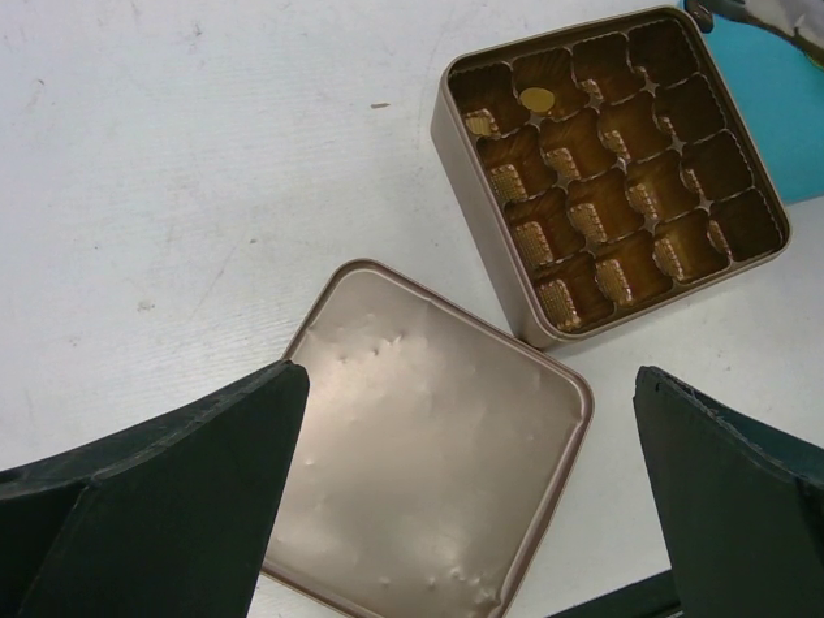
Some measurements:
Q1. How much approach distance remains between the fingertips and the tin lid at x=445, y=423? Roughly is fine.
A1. about 86 mm

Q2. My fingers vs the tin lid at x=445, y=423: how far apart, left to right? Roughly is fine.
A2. 21 mm to the left

